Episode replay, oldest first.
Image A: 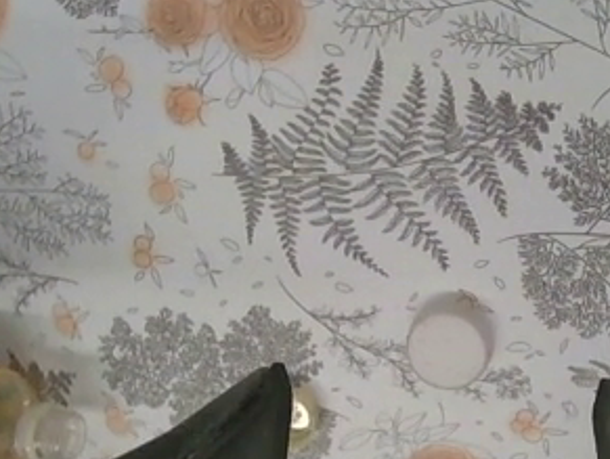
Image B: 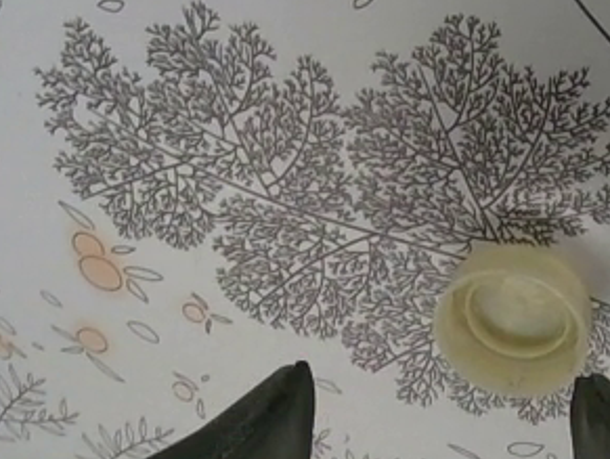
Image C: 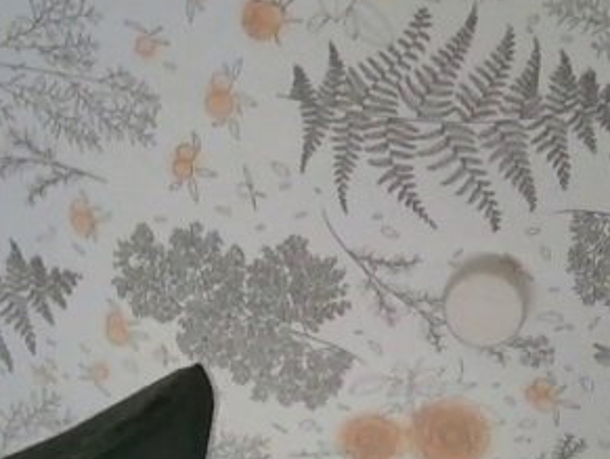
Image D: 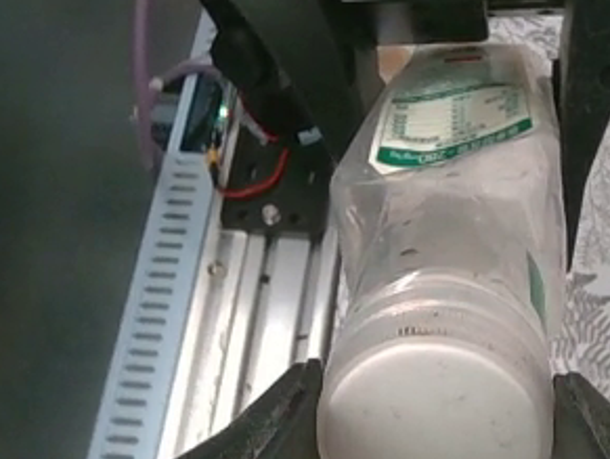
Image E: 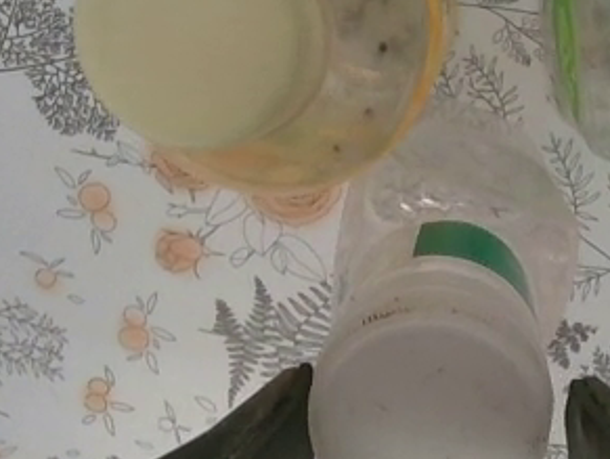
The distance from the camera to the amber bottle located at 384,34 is 14.0 centimetres.
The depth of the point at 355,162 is 15.4 centimetres.
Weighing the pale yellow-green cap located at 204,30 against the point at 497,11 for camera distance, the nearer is the pale yellow-green cap located at 204,30.
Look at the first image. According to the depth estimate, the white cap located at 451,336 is 37.1 centimetres from the camera.
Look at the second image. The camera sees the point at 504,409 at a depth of 17.9 centimetres.
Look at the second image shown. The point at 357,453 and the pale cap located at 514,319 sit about 6.4 centimetres from each other.
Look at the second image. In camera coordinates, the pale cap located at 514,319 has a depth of 16.5 centimetres.
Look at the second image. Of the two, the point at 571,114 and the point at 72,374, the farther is the point at 72,374.
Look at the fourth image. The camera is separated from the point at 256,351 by 53.0 centimetres.
